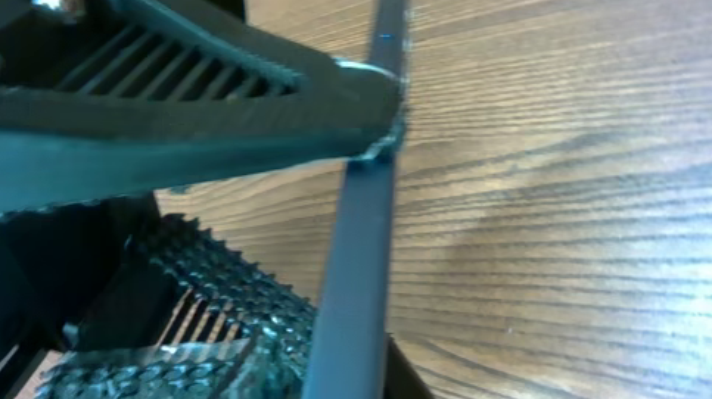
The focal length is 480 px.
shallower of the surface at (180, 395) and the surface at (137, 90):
The surface at (137, 90)
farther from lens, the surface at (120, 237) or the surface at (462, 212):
The surface at (462, 212)
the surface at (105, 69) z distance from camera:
0.070 m
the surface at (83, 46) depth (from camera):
0.074 m
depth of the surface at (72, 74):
0.068 m
